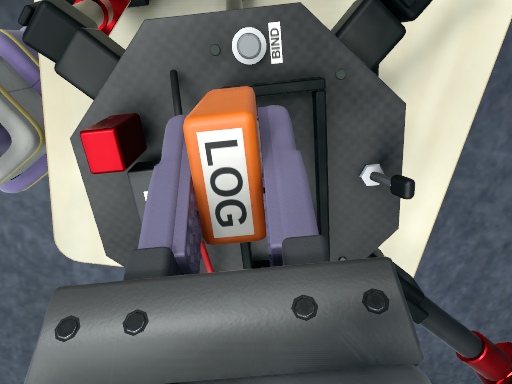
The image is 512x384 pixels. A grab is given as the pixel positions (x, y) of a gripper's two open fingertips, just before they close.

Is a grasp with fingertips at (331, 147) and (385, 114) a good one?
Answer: No

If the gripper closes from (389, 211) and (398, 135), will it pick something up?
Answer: Yes

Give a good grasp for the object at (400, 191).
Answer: [[378, 200], [383, 148]]

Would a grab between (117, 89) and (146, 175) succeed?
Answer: Yes

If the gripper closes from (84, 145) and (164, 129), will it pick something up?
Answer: Yes

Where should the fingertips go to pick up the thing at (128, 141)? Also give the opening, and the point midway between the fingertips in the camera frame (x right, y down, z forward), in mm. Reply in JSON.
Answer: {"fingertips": [[77, 148], [172, 129]], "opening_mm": 55, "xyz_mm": [-72, -29, 197]}

